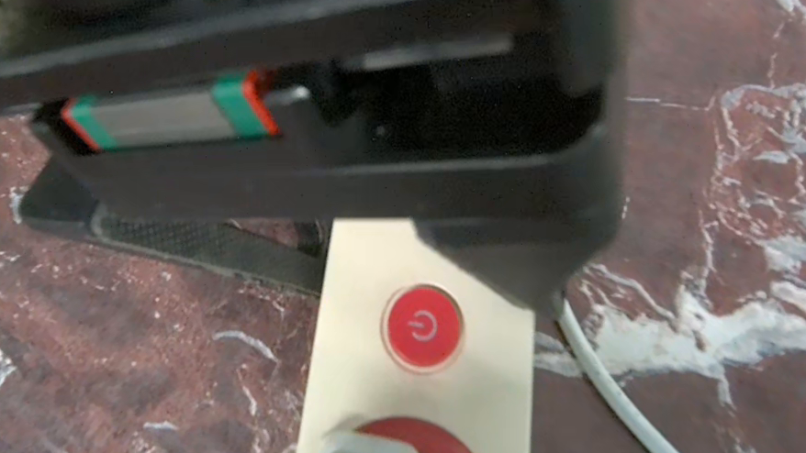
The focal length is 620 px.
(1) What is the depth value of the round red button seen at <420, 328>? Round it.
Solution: 0.12 m or so.
